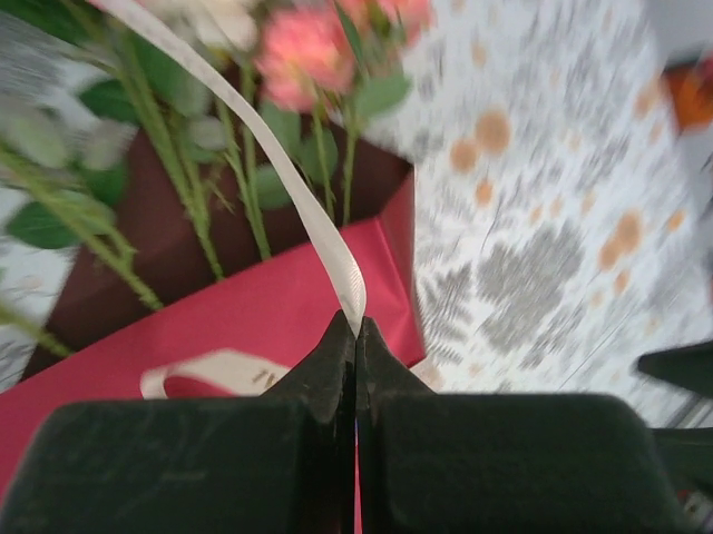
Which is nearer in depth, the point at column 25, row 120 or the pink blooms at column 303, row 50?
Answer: The point at column 25, row 120.
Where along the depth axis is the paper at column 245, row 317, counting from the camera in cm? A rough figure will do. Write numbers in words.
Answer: Twenty-six centimetres.
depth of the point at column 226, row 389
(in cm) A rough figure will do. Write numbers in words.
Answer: Twenty-seven centimetres.
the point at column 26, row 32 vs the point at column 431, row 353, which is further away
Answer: The point at column 431, row 353.
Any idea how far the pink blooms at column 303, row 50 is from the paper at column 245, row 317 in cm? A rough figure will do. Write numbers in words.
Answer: Sixteen centimetres.
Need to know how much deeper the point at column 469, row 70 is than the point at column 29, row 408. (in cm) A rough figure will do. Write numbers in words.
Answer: Fifteen centimetres.
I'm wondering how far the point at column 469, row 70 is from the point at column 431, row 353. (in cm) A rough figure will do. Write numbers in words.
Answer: Twenty-five centimetres.
